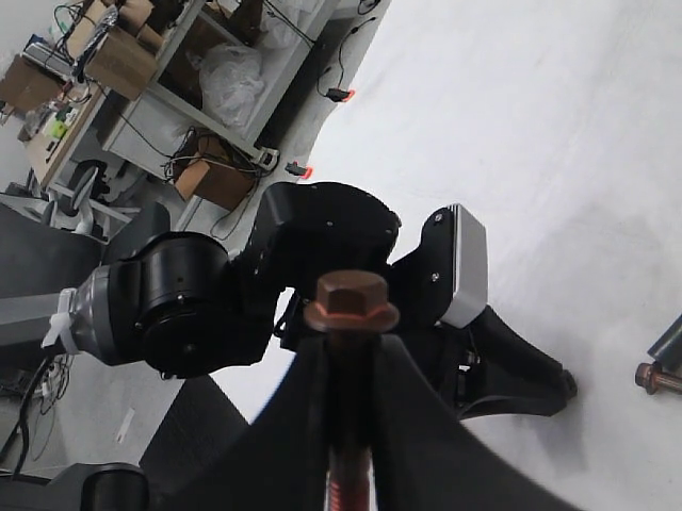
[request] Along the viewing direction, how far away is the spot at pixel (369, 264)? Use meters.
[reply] 0.253 meters
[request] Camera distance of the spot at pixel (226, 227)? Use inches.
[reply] 95.3 inches
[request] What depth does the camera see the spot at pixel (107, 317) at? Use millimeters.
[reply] 268 millimeters
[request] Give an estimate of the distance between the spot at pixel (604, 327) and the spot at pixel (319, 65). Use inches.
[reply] 89.1 inches
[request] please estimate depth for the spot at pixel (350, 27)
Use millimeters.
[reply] 2375 millimeters
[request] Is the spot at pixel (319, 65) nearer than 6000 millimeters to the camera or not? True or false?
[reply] True
